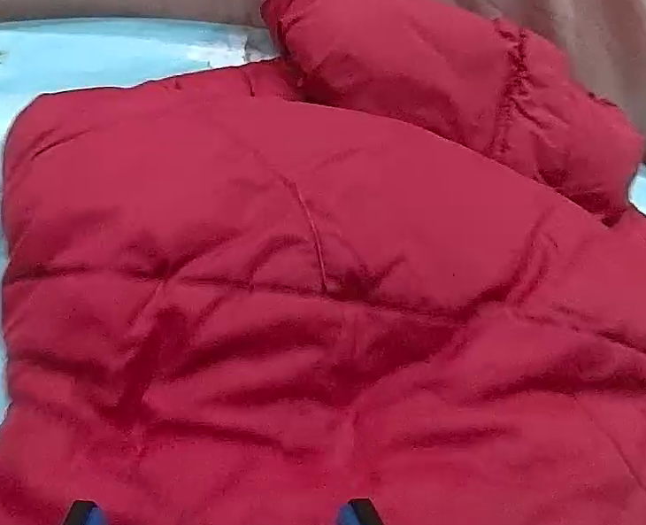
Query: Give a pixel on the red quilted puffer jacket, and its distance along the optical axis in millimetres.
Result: x=345, y=343, 131 millimetres
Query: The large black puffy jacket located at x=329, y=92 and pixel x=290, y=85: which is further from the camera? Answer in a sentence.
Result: No large black puffy jacket in view, so I can't say.
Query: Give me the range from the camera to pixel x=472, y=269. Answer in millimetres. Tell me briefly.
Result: Close to 151 millimetres.
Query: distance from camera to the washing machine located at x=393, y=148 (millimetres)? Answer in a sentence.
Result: I don't see a washing machine.
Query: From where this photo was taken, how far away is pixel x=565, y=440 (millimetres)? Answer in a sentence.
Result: I'd say 132 millimetres.
